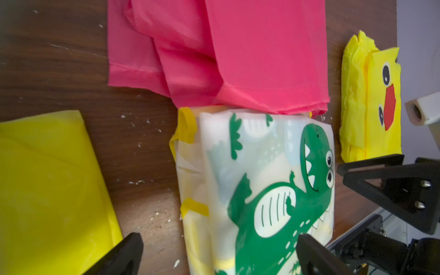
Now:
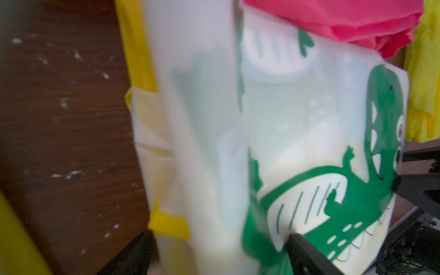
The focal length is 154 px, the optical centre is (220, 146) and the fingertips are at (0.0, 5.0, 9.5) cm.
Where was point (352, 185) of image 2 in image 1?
[298, 194]
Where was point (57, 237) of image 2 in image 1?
[127, 217]
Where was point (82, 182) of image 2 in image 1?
[143, 186]
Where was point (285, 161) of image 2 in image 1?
[260, 180]
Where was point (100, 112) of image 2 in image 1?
[155, 149]
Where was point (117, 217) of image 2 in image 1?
[158, 207]
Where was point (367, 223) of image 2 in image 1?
[313, 220]
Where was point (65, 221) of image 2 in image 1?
[132, 208]
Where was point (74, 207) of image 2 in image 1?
[137, 200]
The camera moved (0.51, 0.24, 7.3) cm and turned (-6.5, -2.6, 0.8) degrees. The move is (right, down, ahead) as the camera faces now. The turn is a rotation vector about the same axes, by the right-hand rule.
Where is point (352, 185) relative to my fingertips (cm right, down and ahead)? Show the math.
In image 1: (298, 194)
Lens distortion: small
Corrected for the turn = (298, 194) rotated by (6.5, 2.6, -0.8) degrees = (305, 175)
Disparity in x = 305 - 352 = -47 px
Pixels from centre = 305 - 220 = 85 px
Depth = (focal length * move right - pixels from centre * move ahead) / disparity = (154 * 0.51 - 85 * 7.3) / (-47) = (78.54 - 620.5) / (-47) = -541.96 / (-47) = 11.5 cm
Right of the camera ~ 9.9 cm
Down from the camera ~ 2.7 cm
Offset = (right, down, depth) - fingertips = (9.9, 2.7, 11.5) - (0.0, 5.0, 9.5) = (9.9, -2.3, 2.0) cm
Between the fingers? no
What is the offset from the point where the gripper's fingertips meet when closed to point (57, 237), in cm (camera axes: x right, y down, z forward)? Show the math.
In image 1: (127, 217)
Lens distortion: small
Corrected for the turn = (127, 217) rotated by (6.5, 2.6, -0.8) degrees = (141, 196)
Disparity in x = 141 - 57 = 84 px
Pixels from centre = 141 - 220 = -79 px
Depth = (focal length * move right - pixels from centre * move ahead) / disparity = (154 * 0.51 - (-79) * 7.3) / 84 = (78.54 - (-576.7)) / 84 = 655.24 / 84 = 7.8 cm
Right of the camera ~ -8.3 cm
Down from the camera ~ 4.3 cm
Offset = (right, down, depth) - fingertips = (-8.3, 4.3, 7.8) - (0.0, 5.0, 9.5) = (-8.3, -0.7, -1.7) cm
Between the fingers? no
